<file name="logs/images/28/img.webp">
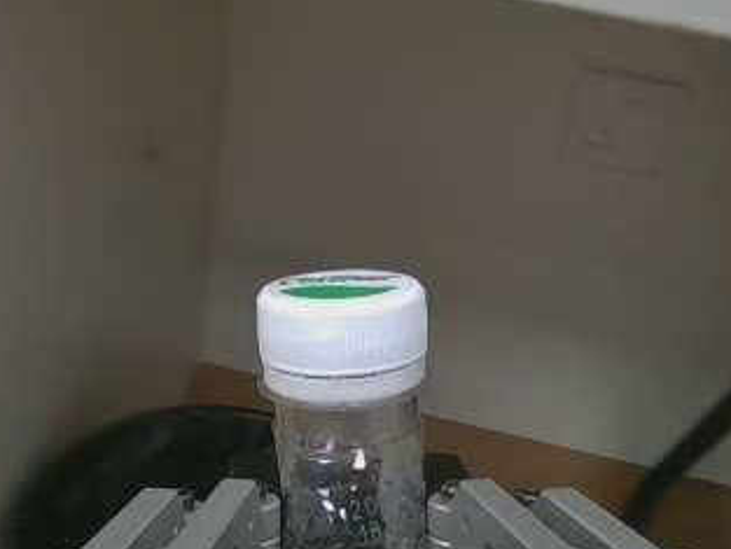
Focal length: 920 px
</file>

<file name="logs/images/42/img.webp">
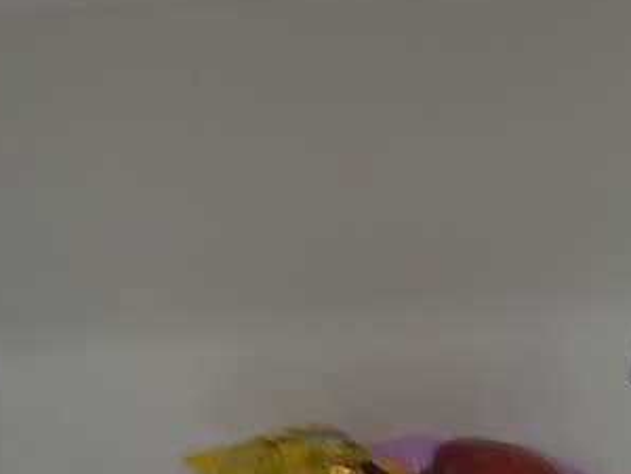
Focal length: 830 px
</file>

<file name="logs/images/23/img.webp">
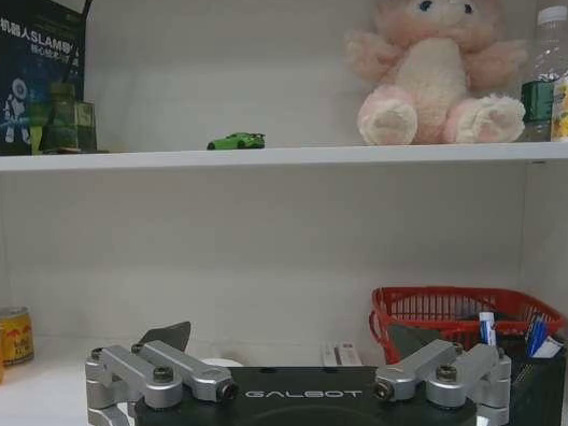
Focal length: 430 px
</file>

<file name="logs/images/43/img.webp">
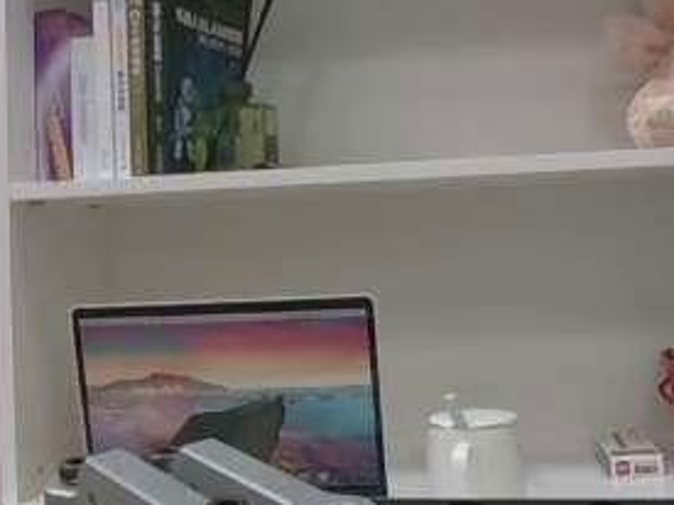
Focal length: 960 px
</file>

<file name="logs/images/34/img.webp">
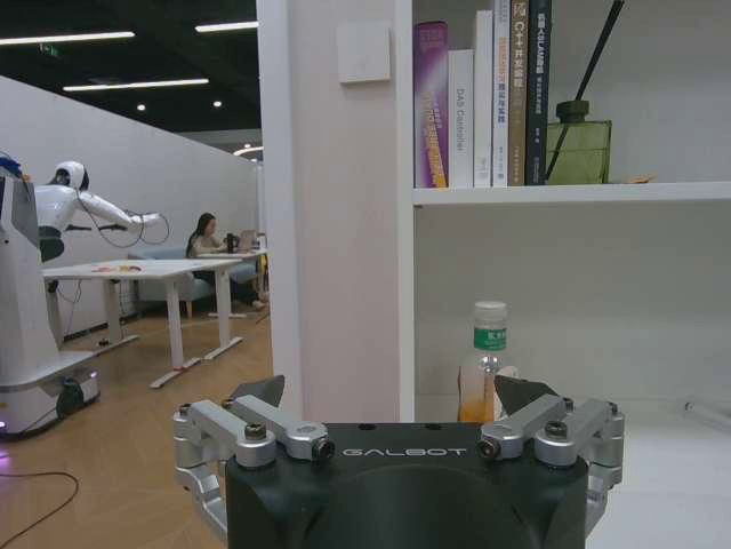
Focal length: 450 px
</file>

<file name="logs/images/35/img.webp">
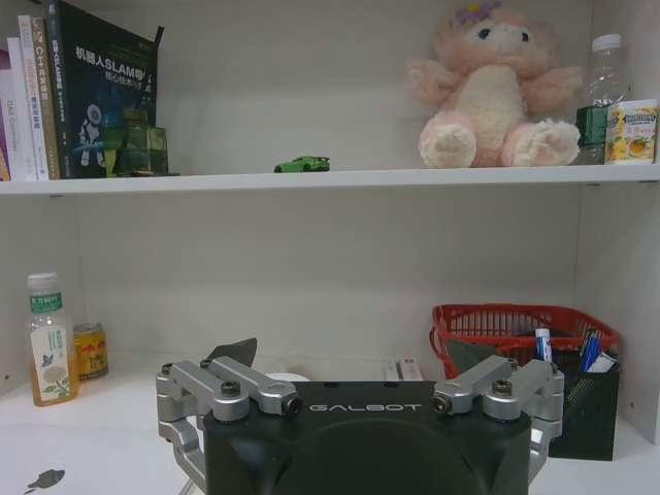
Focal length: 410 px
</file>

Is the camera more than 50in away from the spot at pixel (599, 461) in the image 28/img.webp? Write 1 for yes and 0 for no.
0
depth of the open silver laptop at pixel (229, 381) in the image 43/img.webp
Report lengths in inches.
Roughly 37.8in.
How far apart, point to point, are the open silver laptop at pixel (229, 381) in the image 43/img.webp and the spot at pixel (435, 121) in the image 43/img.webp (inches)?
Roughly 18.1in.
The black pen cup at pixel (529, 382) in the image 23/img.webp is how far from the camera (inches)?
Roughly 18.6in.
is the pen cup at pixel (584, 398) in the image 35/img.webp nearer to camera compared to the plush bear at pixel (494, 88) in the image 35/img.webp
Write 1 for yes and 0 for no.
1
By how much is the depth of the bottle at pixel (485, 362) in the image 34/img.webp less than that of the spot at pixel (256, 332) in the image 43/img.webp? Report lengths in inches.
15.3in.
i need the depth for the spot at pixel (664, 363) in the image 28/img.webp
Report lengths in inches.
Roughly 36.9in.
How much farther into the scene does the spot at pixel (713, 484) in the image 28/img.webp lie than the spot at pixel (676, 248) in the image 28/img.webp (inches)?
Roughly 5.5in.
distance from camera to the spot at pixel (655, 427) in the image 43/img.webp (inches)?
Roughly 46.1in.
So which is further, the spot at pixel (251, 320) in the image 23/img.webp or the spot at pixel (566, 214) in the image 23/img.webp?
The spot at pixel (251, 320) in the image 23/img.webp.
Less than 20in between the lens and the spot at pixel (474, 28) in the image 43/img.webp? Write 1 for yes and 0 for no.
0
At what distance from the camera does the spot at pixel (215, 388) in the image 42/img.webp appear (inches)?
Roughly 20.2in.
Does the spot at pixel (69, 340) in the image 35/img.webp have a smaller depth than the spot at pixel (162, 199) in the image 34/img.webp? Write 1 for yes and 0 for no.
1
